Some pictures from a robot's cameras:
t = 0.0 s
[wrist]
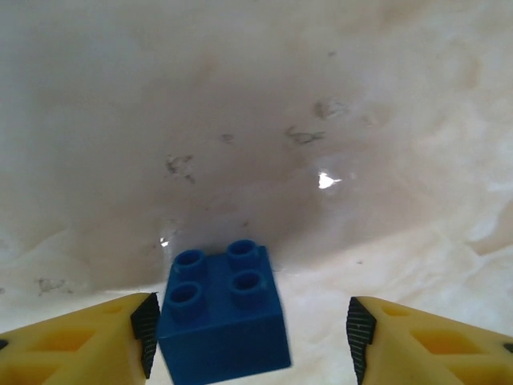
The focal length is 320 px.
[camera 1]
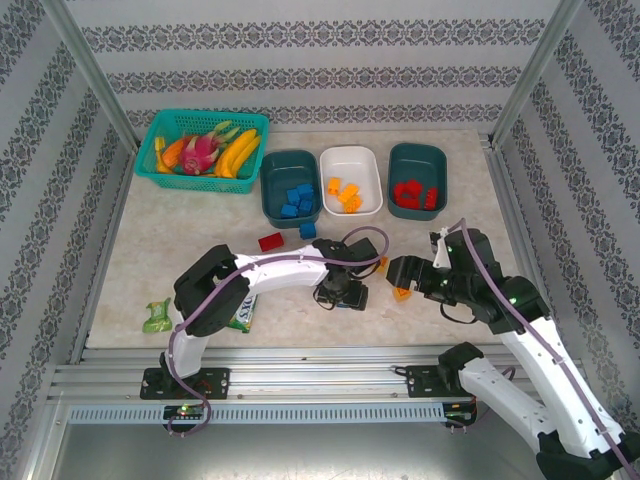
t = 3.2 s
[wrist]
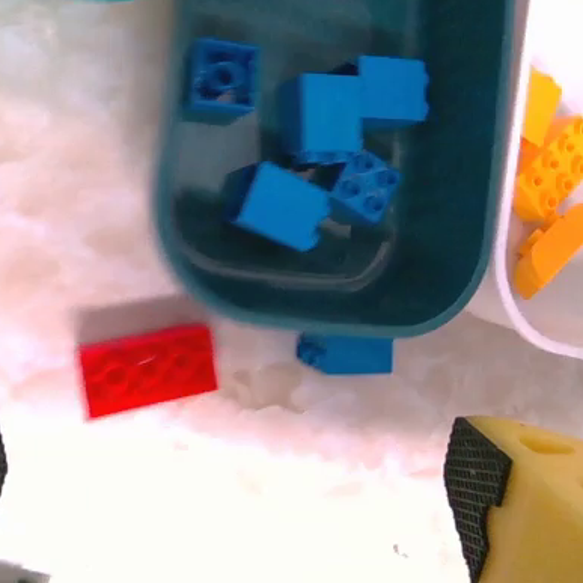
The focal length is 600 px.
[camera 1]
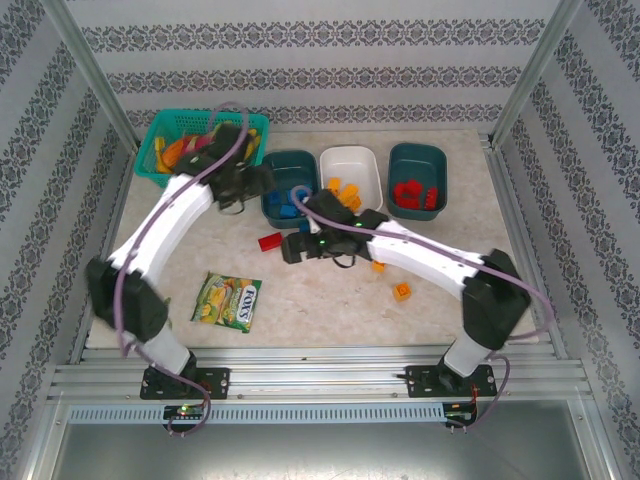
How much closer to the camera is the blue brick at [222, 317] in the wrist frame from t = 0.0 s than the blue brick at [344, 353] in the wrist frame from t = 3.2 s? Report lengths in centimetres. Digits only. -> 22.3
